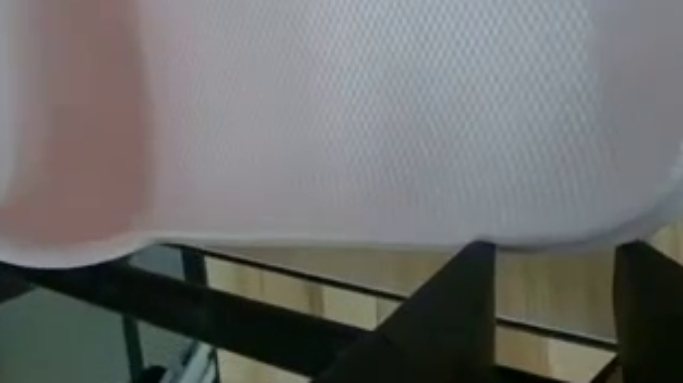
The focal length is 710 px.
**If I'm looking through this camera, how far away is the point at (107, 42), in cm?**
17.7 cm

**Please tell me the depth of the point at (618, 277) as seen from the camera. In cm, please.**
9.5 cm

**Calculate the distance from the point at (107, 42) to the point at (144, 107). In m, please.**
0.018 m

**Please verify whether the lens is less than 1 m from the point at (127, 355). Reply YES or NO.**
NO

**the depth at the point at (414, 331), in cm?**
7.5 cm

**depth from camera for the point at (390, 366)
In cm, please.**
6.8 cm

